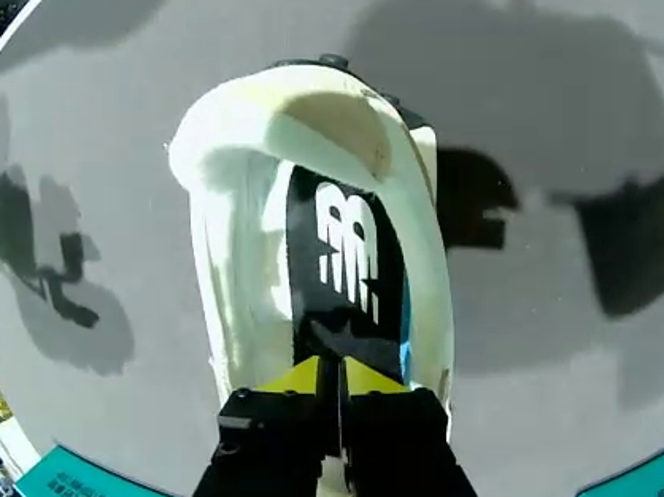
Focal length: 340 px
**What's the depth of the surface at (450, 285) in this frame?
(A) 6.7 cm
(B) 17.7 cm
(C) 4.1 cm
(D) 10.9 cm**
(B)

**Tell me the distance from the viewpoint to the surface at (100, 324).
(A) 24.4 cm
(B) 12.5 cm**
(A)

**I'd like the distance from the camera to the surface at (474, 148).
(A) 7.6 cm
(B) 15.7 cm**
(B)

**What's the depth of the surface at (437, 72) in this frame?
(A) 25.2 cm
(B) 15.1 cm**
(B)

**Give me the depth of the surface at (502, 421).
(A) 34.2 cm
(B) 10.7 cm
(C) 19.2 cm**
(C)

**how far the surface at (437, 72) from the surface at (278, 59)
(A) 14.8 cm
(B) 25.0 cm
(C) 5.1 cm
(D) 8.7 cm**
(D)

